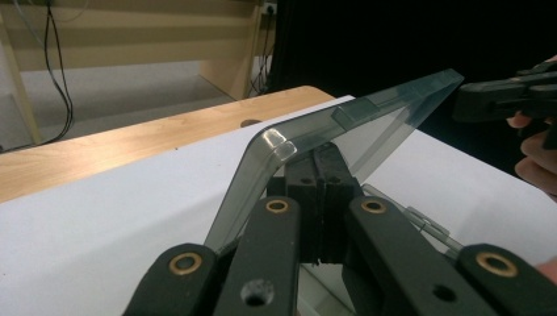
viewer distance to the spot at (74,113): 1.5 metres.
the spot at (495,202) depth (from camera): 0.4 metres.
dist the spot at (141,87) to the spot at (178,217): 1.9 metres.
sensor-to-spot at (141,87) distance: 1.9 metres.
